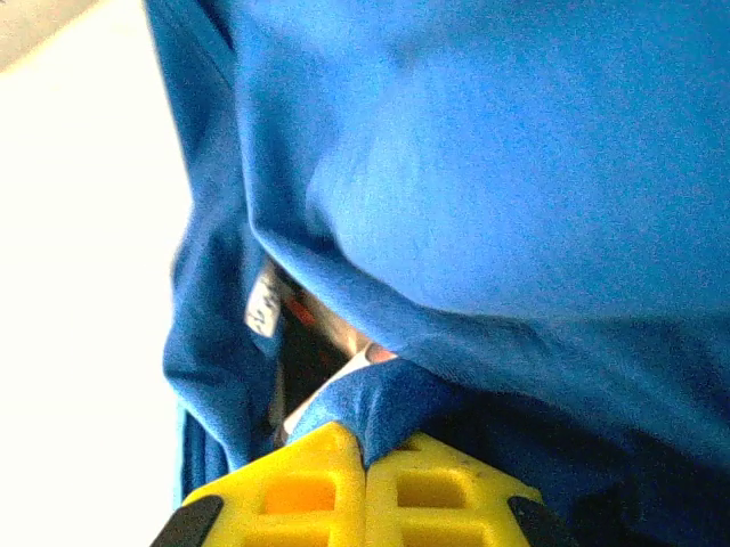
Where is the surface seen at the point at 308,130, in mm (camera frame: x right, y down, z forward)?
(-17, -44, 133)

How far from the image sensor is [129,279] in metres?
0.329

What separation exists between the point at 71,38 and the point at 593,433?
614 mm

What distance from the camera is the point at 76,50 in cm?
47.3

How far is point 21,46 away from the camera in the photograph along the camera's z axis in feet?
1.636

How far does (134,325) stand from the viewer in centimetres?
31.2

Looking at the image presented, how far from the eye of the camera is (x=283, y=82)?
136 mm

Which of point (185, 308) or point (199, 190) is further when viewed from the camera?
point (199, 190)

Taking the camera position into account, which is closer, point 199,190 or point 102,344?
point 199,190

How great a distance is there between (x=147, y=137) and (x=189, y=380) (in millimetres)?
307

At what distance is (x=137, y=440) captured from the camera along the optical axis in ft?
0.904

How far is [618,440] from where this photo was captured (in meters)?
0.085

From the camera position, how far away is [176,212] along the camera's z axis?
348 mm

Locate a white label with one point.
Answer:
[264, 305]

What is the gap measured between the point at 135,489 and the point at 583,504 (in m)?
0.265

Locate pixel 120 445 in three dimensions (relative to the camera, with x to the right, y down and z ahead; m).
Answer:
(-0.153, 0.104, 0.277)

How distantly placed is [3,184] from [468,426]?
0.481 m

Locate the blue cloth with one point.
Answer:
(513, 171)
